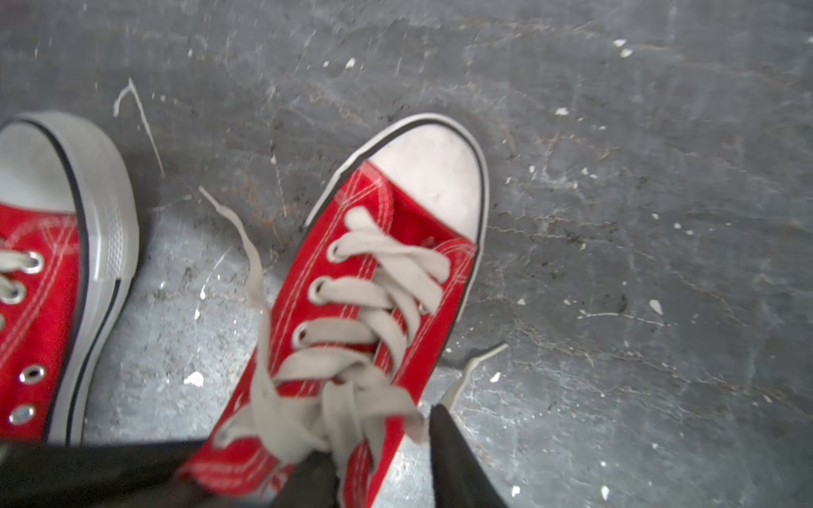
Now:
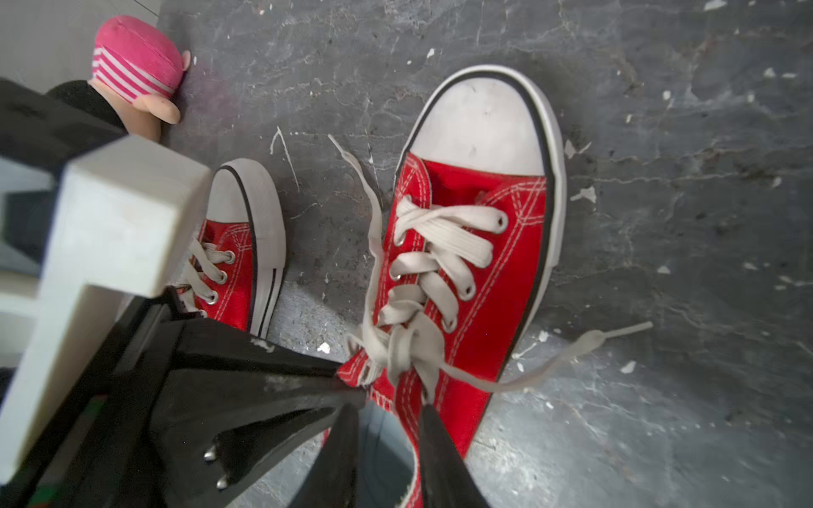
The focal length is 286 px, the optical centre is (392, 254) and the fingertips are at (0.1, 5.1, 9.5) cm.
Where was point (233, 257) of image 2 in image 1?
[40, 263]
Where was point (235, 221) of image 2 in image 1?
[48, 209]
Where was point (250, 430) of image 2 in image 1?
out of view
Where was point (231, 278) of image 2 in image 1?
[34, 294]
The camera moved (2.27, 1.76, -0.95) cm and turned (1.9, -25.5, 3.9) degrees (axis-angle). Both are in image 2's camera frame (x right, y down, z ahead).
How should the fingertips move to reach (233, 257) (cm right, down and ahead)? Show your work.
Match in image 1: (40, 263)
Lens distortion: small
Without the rotation = (40, 263) rotated by (-1.9, 25.5, -3.9) degrees = (257, 282)
Shift in y = 282 − 257 = 25 px
Pixels from centre = 282 − 254 = 28 px
Depth = (focal length × move down − pixels from centre × move ahead) / shift = (286 × 1.76 − 28 × (-0.95)) / 25 = (503.36 − (-26.6)) / 25 = 529.96 / 25 = 21.2 cm
Right of the camera = (x − centre x) × depth / focal length = (233 − 392) × 21.2 / 286 = -11.8 cm
Down from the camera = (y − centre y) × depth / focal length = (257 − 254) × 21.2 / 286 = 0.2 cm
From the fingertips = (right, down, depth) − fingertips = (-11.8, 0.2, 21.2) − (0.1, 5.1, 9.5) = (-11.9, -4.9, 11.7) cm
Would the fingertips close on that exact spot? no
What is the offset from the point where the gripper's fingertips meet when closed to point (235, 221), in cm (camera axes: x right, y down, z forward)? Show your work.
Match in image 1: (48, 209)
Lens distortion: small
Without the rotation = (48, 209) rotated by (-1.9, 25.5, -3.9) degrees = (259, 244)
Shift in x = 259 − 235 = 24 px
Pixels from centre = 259 − 392 = -133 px
Depth = (focal length × move right − pixels from centre × move ahead) / shift = (286 × 2.27 − (-133) × (-0.95)) / 24 = (649.22 − 126.35) / 24 = 522.87 / 24 = 21.8 cm
Right of the camera ≈ -11.9 cm
Down from the camera ≈ -2.3 cm
From the fingertips = (right, down, depth) − fingertips = (-11.9, -2.3, 21.8) − (0.1, 5.1, 9.5) = (-12.0, -7.4, 12.3) cm
Would the fingertips close on that exact spot? no
